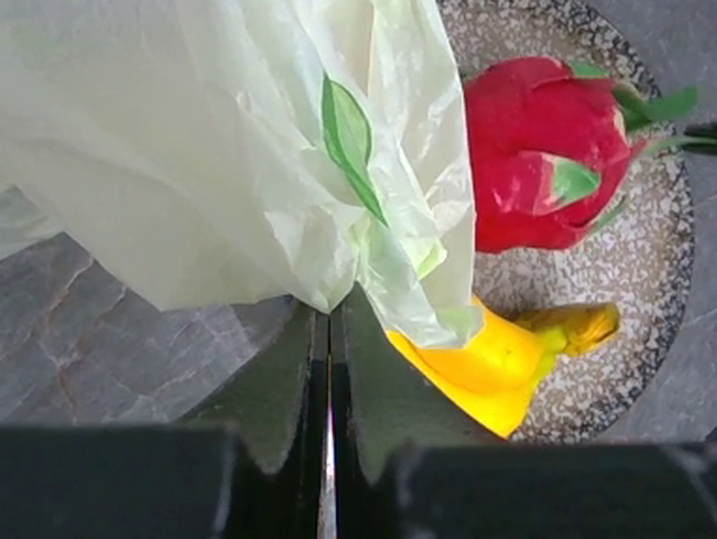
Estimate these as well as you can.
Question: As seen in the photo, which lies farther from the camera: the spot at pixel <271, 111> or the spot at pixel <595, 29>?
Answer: The spot at pixel <595, 29>.

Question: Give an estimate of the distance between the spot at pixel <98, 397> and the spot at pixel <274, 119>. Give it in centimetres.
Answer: Roughly 24.4 cm.

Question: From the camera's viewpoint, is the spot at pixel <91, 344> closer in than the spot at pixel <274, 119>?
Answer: No.

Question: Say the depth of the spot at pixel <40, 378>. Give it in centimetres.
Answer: Roughly 31.9 cm.

